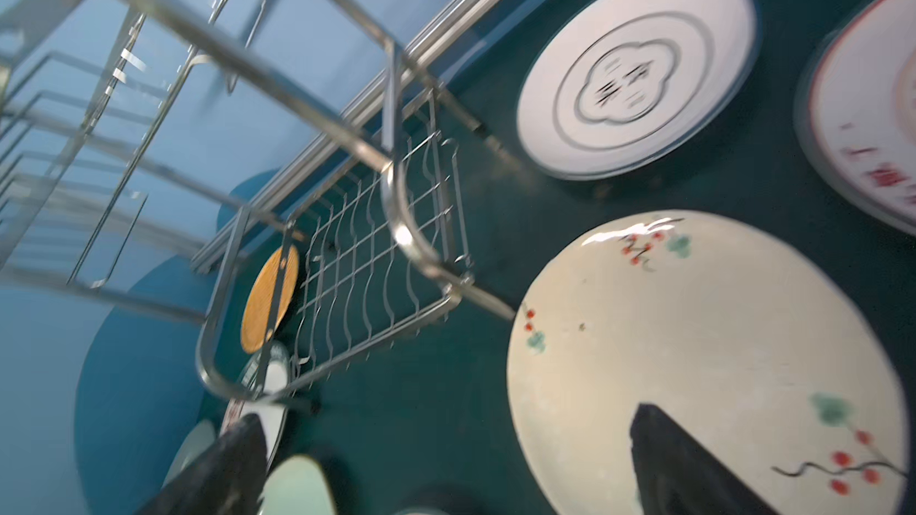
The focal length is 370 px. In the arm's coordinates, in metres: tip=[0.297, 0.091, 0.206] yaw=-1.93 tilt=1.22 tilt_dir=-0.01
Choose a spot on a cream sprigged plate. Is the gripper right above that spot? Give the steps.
Cream sprigged plate: pixel (696, 351)
Where the gripper would land: (671, 477)
Offset right in the image ≈ 0.037 m
Offset up in the image ≈ 0.055 m
Image right, in the arm's axes = (cos(yaw), sin(yaw)) = (cos(-1.93), sin(-1.93)) = (-0.352, -0.936)
Image up, in the arm's axes = (-sin(yaw), cos(yaw)) = (0.936, -0.352)
Move = offset right * image right + offset up * image up = 0.037 * (-0.352, -0.936) + 0.055 * (0.936, -0.352) = (0.038, -0.054) m
Target = tip + move = (0.297, 0.091) + (0.038, -0.054) = (0.335, 0.037) m
Length of the move = sqrt(0.038^2 + (-0.054)^2) = 0.066 m
Lined up (within 0.02 m)? 0.066 >= 0.02, so no
